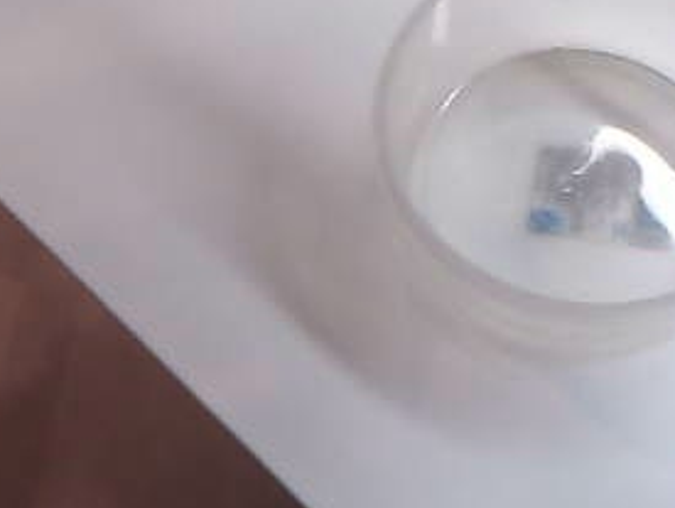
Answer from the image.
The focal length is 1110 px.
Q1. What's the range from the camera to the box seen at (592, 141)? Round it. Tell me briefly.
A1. The box seen at (592, 141) sits about 46 cm away.

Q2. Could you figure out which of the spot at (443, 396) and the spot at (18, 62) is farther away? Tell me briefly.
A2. Looks like the spot at (18, 62).

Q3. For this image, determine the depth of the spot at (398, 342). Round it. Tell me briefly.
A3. 44 cm from the camera.

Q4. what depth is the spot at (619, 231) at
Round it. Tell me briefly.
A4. Roughly 44 cm from the viewpoint.

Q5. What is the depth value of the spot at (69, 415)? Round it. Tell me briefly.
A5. I'd say 123 cm.

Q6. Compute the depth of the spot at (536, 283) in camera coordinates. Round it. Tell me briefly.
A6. Somewhere near 44 cm.

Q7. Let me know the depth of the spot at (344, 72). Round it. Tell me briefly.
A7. Roughly 49 cm from the viewpoint.

